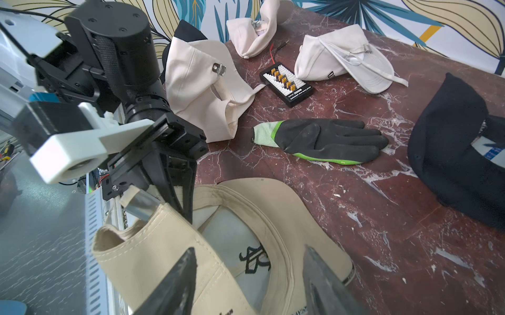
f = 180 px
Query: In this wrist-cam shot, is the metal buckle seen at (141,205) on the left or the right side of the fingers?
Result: Left.
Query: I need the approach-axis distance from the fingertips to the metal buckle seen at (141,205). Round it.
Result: Still 0.06 m.
